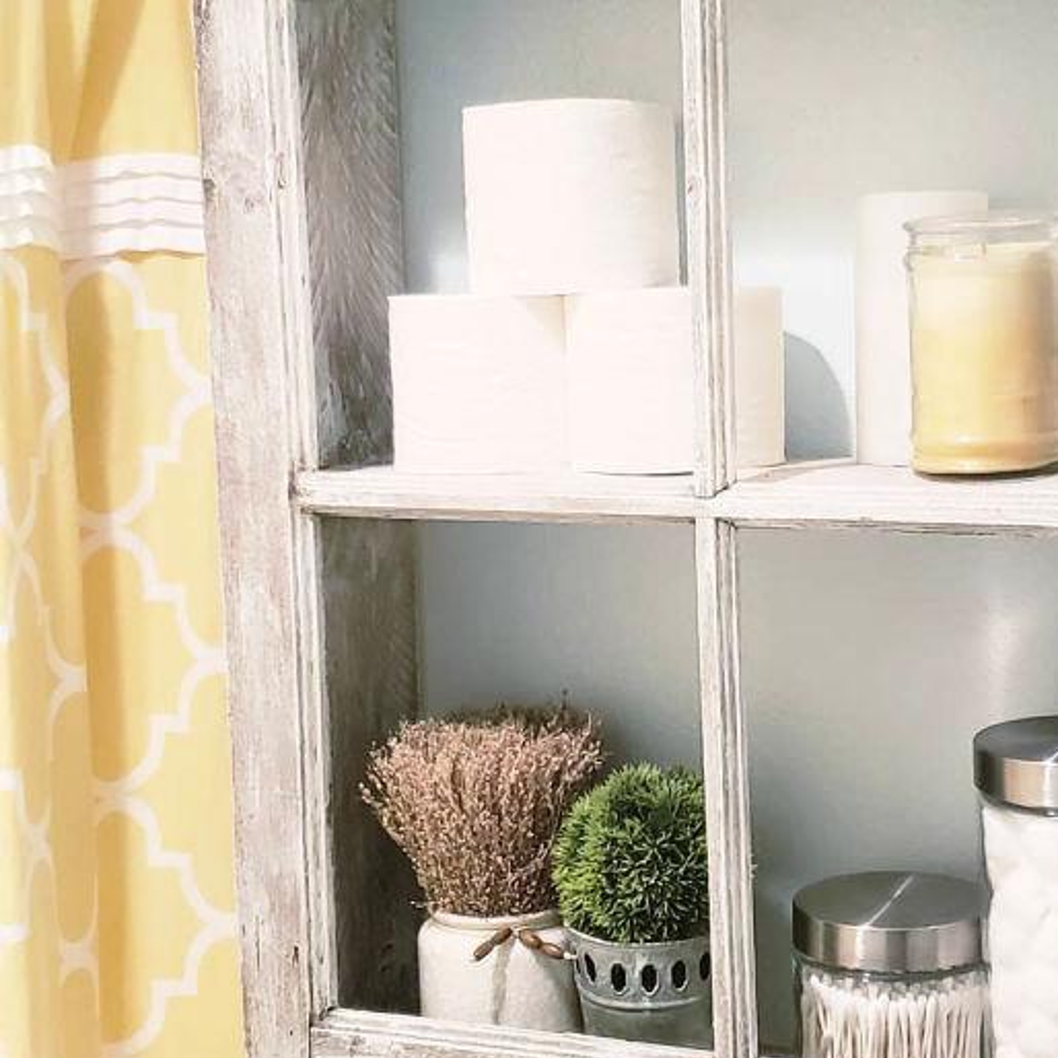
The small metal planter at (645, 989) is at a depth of 161.7 cm.
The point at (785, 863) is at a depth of 172.7 cm.
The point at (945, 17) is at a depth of 166.5 cm.
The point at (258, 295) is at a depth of 161.9 cm.
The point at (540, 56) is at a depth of 177.2 cm.
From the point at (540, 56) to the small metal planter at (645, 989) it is 52.6 cm.
